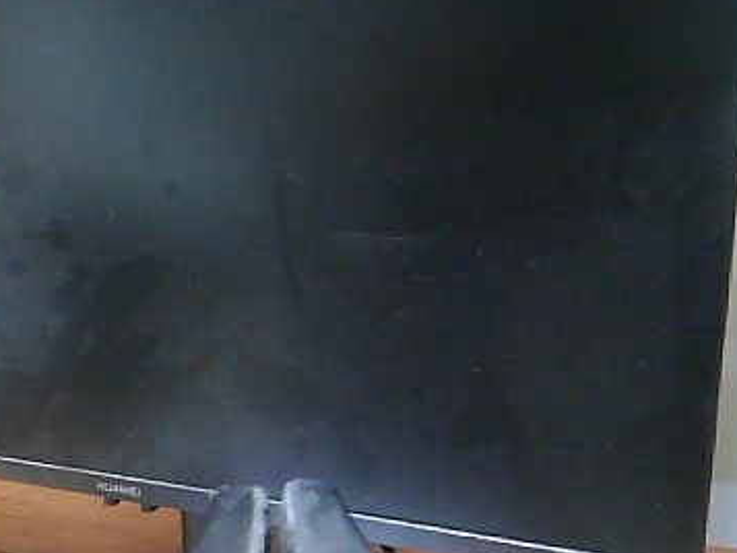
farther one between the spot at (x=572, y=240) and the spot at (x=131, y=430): spot at (x=131, y=430)
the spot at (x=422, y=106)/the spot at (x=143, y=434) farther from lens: spot at (x=143, y=434)
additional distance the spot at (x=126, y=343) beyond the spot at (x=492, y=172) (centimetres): 6
